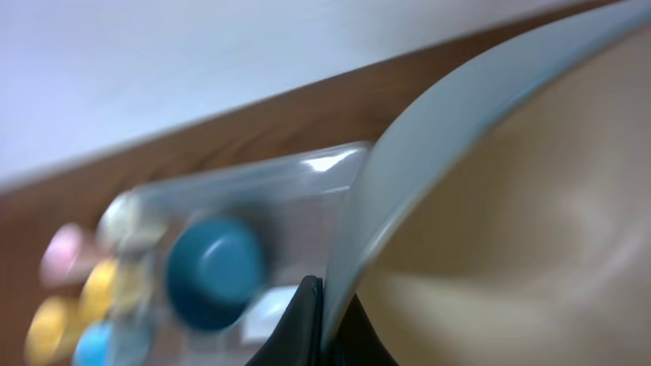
Operator: i need the depth for pixel 343,312
Robot: 69 millimetres.
Operator: Distance of pixel 346,256 from the lens?
Robot: 77 millimetres.
Operator: Quick one: depth of pixel 448,292?
Robot: 145 millimetres.
Operator: Estimate the distance between the camera and pixel 499,171.
Robot: 131 millimetres.
Operator: depth from camera for pixel 430,175
Robot: 66 millimetres.
Operator: Between pixel 628,245 and pixel 346,256, what's the distance?
Robot: 137 millimetres.
Operator: Check which of pixel 328,314 and pixel 628,245 is farther from the camera.
Robot: Pixel 628,245.
Operator: Pixel 499,171 and pixel 328,314: distance?
Robot: 98 millimetres.
